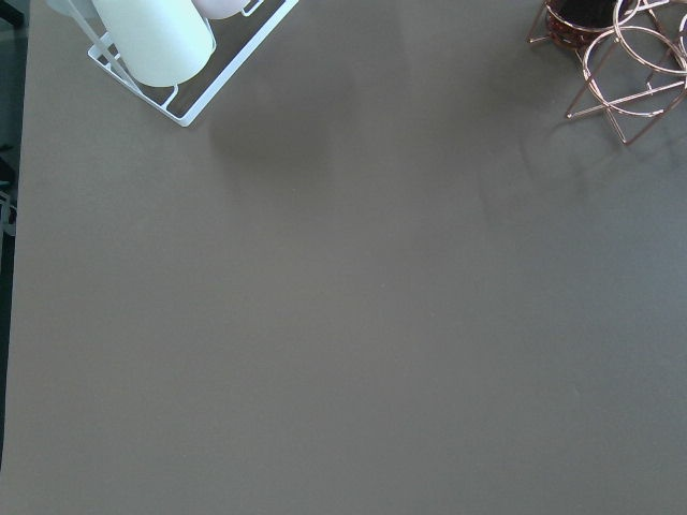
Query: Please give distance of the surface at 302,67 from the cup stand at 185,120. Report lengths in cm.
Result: around 12.8 centimetres
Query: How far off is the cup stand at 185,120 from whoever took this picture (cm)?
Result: around 48.8 centimetres
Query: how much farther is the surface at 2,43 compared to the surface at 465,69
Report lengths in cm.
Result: around 107.8 centimetres
